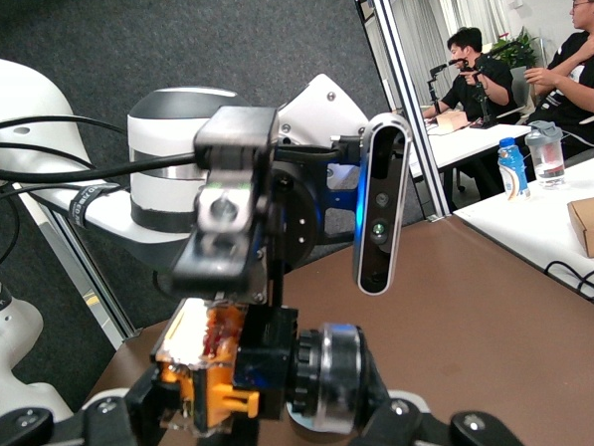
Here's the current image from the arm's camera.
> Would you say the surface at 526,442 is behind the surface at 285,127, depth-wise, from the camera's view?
yes
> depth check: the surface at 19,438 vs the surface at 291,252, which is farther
the surface at 291,252
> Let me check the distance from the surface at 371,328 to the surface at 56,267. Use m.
about 1.037 m
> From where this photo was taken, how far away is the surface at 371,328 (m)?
about 0.887 m
